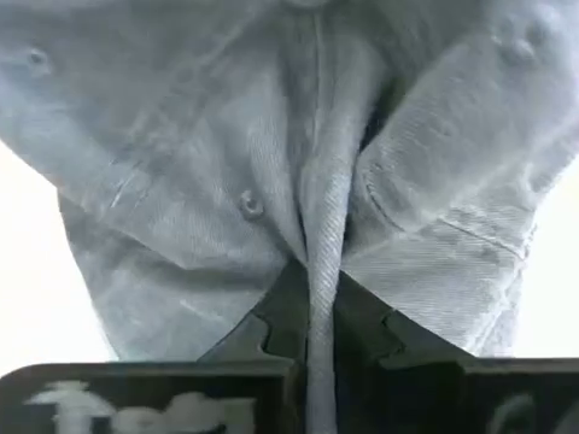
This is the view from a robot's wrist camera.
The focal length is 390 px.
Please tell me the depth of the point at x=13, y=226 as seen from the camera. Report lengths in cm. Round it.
17 centimeters
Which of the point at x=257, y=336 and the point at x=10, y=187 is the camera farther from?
the point at x=10, y=187
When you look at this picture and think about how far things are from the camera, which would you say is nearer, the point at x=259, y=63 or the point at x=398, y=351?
the point at x=398, y=351
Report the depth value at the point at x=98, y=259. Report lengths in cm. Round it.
13 centimeters
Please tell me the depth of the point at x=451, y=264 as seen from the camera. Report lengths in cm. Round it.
12 centimeters
